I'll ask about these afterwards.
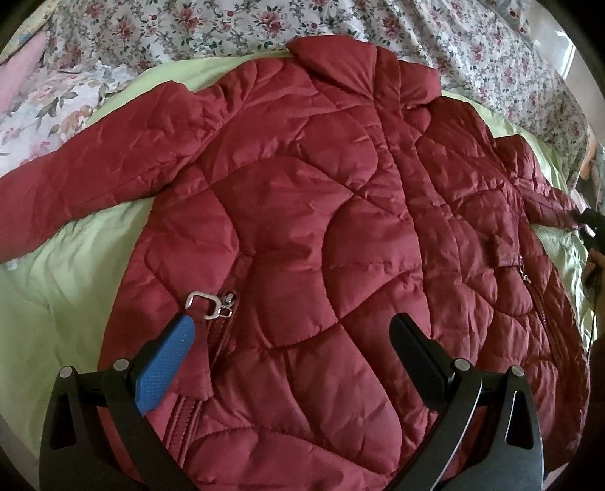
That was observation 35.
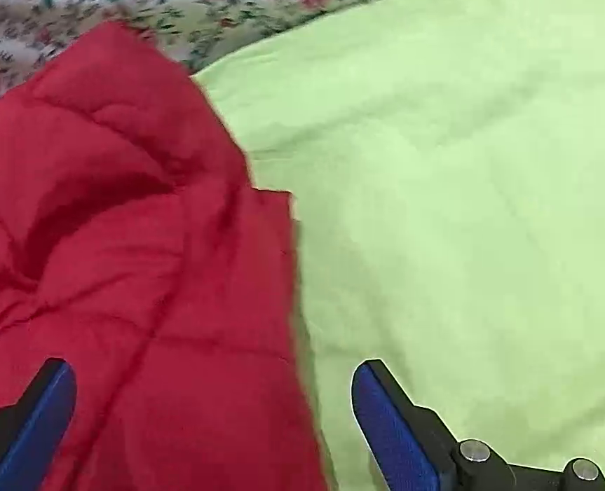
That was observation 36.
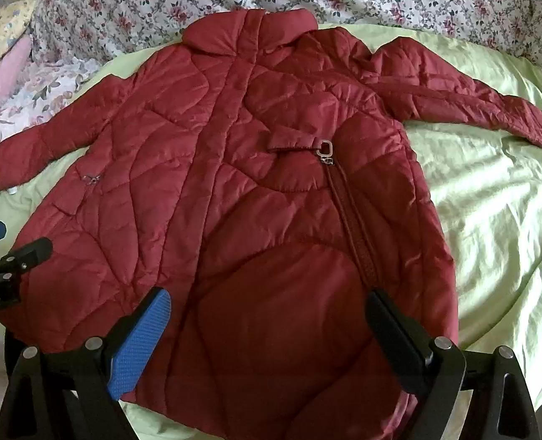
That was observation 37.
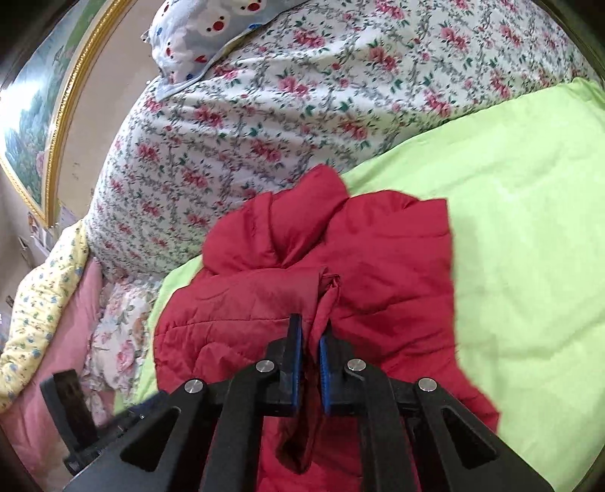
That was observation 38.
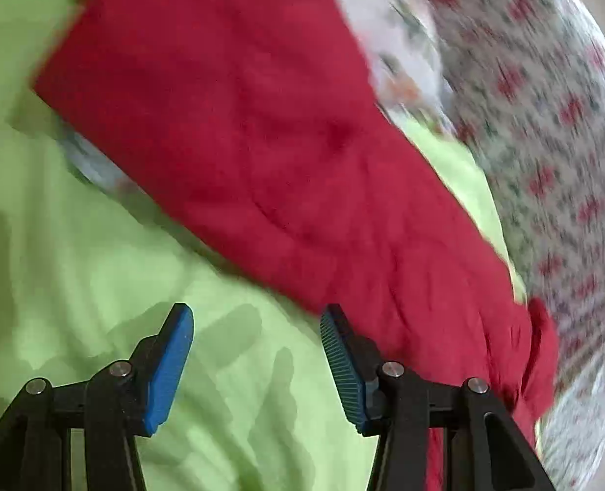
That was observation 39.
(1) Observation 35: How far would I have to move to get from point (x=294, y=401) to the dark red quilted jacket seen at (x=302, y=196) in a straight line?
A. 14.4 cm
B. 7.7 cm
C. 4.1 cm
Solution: A
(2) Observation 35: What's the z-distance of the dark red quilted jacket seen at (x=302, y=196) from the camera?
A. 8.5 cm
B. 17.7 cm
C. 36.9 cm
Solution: B
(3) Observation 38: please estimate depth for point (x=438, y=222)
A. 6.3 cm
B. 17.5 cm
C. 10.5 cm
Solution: B
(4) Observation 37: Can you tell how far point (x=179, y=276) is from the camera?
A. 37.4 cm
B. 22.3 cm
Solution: B
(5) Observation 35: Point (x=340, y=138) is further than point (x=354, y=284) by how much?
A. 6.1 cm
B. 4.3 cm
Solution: A
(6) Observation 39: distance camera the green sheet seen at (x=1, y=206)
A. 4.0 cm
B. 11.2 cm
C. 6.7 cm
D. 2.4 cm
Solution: C
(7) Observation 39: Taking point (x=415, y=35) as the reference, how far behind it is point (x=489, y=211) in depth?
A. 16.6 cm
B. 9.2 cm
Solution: A
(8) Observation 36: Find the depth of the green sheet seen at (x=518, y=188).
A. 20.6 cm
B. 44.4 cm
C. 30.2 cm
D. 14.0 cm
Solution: A
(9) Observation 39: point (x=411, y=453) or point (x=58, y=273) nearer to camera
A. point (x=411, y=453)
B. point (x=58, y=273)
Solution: A
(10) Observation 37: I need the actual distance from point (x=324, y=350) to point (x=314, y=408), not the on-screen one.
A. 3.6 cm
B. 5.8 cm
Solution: A
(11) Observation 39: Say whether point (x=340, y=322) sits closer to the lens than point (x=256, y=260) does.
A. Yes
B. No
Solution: A
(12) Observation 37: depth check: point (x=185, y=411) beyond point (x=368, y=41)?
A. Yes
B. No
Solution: B
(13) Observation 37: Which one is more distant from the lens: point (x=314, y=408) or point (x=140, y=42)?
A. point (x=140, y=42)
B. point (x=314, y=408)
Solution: A
